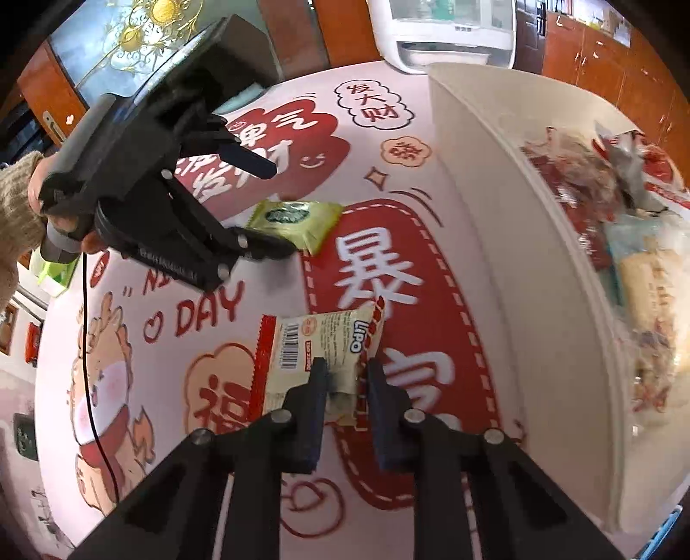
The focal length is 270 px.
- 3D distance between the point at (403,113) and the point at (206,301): 28.7 centimetres
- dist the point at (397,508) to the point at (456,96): 22.9 centimetres
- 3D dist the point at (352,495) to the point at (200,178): 34.8 centimetres
